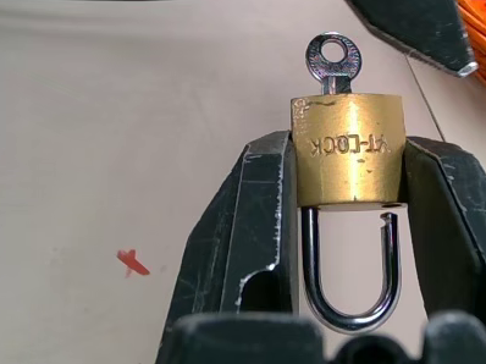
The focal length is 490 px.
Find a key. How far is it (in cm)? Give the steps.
Location: (331, 64)
Opposite edges: (307, 63), (362, 63)
Apparent size = 362 − 307 = 55 px
Physical size ≈ 1.2 cm
Depth = focal length × physical size / apparent size = 490 × 1.2 / 55 = 10.7 cm
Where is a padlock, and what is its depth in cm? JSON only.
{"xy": [347, 155], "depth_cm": 9.3}
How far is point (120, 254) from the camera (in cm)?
21.0
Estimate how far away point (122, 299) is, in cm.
20.1
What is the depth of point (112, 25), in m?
0.268
